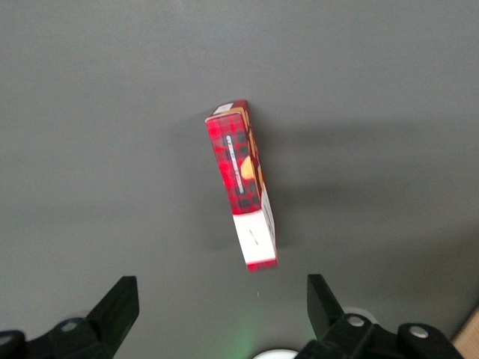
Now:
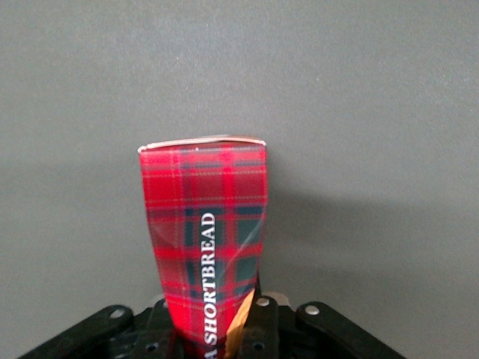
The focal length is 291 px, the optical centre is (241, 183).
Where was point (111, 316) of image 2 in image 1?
on the gripper
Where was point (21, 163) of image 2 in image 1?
[140, 135]
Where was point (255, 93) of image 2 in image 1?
[244, 80]
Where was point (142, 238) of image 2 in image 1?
[203, 160]
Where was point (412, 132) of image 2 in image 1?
[324, 83]
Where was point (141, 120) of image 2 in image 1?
[192, 103]
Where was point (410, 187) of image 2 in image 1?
[328, 111]
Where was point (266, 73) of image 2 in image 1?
[247, 69]
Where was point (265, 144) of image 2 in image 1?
[253, 104]
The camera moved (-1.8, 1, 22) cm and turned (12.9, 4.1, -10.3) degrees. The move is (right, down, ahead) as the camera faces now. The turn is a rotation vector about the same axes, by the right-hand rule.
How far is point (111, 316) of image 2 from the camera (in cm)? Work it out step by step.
Match in image 1: it moves with the camera, so can't triangulate
Estimated depth ~ 10.6 cm
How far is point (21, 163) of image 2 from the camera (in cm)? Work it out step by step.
Match in image 1: (140, 135)
Lens distortion: small
Corrected for the turn = (140, 135) rotated by (-12.9, -4.1, 10.3) degrees = (123, 181)
Disparity in x = 123 - 21 = 102 px
Pixels from centre = 123 - 241 = -118 px
Depth = (focal length * move right - pixels from centre * move ahead) / disparity = (291 * (-1.8) - (-118) * 22) / 102 = (-523.8 - (-2596)) / 102 = 2072.2 / 102 = 20.3 cm
